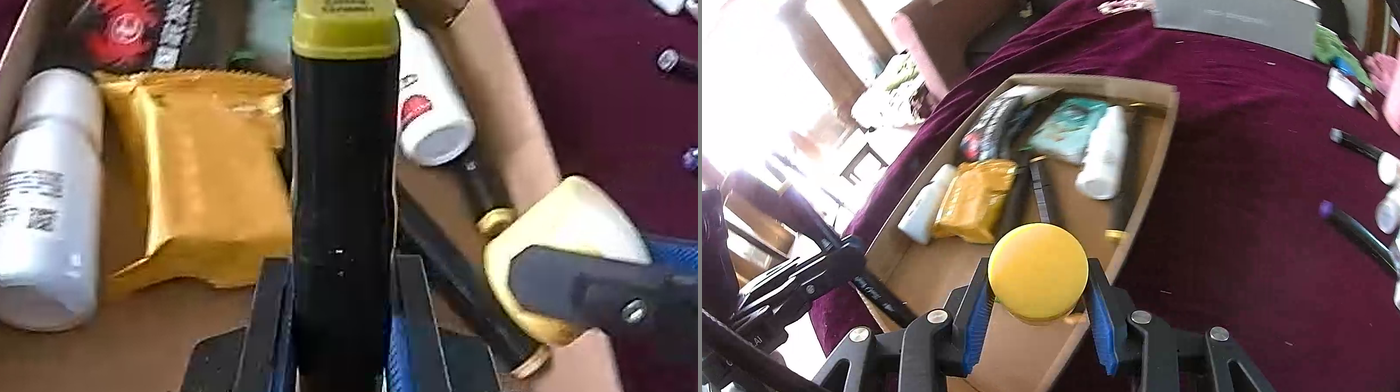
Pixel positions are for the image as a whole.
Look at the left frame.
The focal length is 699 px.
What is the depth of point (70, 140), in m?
0.19
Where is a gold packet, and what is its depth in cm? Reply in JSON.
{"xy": [208, 190], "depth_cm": 19.5}
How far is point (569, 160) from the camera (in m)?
0.34
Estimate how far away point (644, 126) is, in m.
0.40
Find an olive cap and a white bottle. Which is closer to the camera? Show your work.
Olive cap: pixel (346, 26), depth ≈ 8.3 cm
White bottle: pixel (39, 211), depth ≈ 16.4 cm
Depths: 8.3 < 16.4
Closer: olive cap
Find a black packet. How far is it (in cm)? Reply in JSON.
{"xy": [147, 8], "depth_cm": 23.2}
